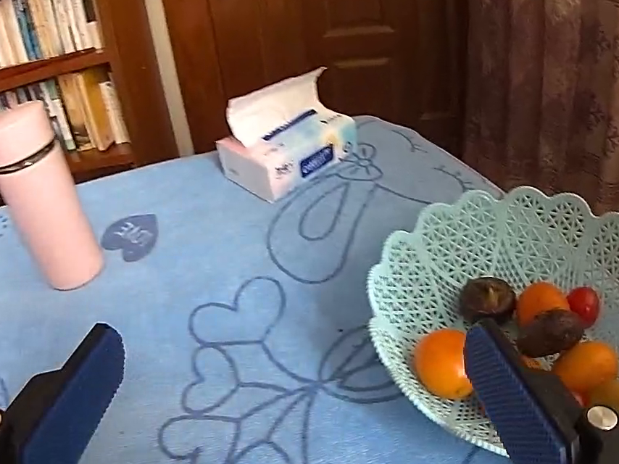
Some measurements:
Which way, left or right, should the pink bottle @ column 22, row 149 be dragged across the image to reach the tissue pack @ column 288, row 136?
right
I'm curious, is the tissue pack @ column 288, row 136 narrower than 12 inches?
yep
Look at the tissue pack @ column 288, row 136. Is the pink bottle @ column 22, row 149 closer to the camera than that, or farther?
closer
